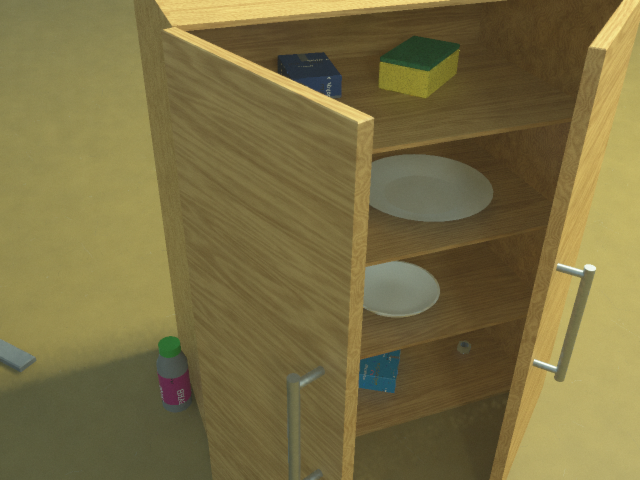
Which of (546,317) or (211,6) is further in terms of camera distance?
(546,317)

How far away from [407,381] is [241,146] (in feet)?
2.02

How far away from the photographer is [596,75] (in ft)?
1.84

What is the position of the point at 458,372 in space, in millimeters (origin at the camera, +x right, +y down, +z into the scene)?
(213, 204, 1070)

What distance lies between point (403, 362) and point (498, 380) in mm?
146

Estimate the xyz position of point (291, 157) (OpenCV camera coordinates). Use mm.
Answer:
(-20, -59, 495)

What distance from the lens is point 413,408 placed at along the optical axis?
39.68 inches

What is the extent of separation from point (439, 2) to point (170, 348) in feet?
1.87

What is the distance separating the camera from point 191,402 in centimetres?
101.7

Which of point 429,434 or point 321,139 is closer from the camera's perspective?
point 321,139

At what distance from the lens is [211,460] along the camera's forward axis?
875 mm

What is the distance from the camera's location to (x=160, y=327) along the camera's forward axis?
1157mm

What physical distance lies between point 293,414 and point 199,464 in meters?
0.42

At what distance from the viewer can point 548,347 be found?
91.3 centimetres

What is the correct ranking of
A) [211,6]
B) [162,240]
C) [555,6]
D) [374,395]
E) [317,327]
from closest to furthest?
[317,327] → [211,6] → [555,6] → [374,395] → [162,240]

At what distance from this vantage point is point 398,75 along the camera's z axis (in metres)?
0.84

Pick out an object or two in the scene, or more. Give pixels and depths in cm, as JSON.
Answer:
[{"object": "box", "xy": [312, 72], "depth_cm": 83.0}, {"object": "bottle", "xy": [173, 375], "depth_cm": 96.3}]

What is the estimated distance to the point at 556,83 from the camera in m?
0.87
